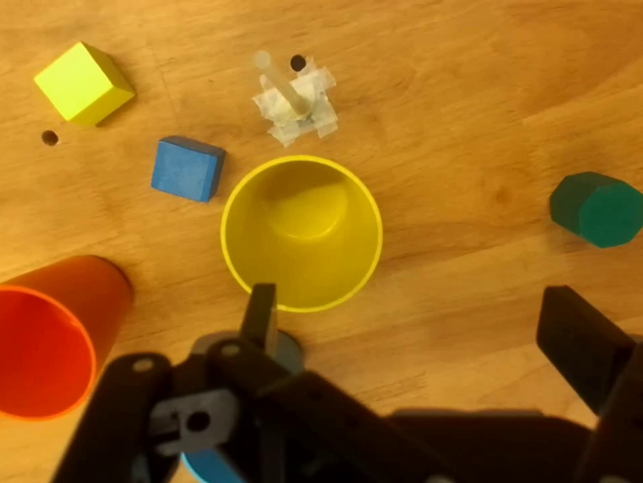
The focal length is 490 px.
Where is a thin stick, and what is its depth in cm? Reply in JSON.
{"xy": [299, 102], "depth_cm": 27.9}
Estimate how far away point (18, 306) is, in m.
0.304
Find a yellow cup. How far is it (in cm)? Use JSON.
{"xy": [301, 229], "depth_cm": 32.0}
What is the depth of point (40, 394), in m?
0.279
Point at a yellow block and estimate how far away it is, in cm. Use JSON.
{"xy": [87, 89], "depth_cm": 26.9}
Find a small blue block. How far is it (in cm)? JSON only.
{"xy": [188, 162], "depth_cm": 27.9}
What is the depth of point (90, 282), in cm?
28.4
